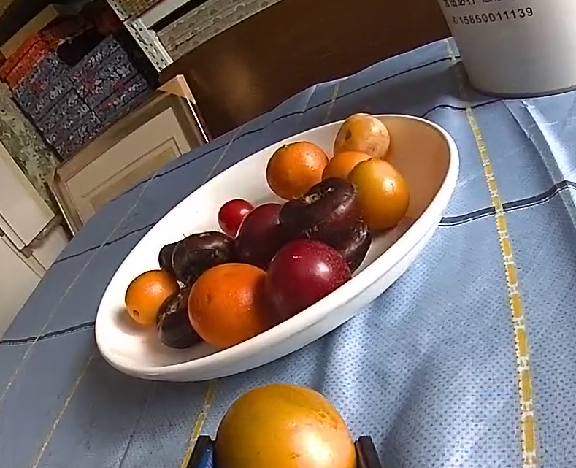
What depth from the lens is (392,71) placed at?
0.531 metres

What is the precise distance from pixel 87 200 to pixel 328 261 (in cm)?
143.5

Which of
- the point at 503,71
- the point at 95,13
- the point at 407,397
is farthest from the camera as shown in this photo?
the point at 95,13

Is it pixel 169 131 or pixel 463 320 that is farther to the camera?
pixel 169 131

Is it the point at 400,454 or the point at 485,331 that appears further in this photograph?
the point at 485,331

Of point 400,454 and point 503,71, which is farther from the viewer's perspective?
point 503,71

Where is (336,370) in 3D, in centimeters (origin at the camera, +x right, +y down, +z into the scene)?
(2.2, 5.9, 18.9)

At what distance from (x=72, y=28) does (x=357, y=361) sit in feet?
5.698

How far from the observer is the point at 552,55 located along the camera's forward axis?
0.299 meters

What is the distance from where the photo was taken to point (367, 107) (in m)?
0.469

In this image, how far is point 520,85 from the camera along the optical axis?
0.330 meters

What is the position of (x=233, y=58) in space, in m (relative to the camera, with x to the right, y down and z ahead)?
(-0.145, -0.494, 1.181)

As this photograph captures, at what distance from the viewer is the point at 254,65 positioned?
3.865 ft

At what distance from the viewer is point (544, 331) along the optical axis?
0.509 ft

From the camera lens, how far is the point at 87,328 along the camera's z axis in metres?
0.381

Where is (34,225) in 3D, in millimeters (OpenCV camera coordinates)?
(-897, -70, 1431)

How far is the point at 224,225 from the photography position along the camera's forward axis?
326 mm

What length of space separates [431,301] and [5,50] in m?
1.769

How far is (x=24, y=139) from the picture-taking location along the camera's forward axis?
1459 mm

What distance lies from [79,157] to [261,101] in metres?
0.649

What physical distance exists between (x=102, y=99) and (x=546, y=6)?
1.421 metres

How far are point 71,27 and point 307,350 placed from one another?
5.627ft

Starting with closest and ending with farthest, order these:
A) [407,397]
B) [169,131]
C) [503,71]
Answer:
[407,397]
[503,71]
[169,131]
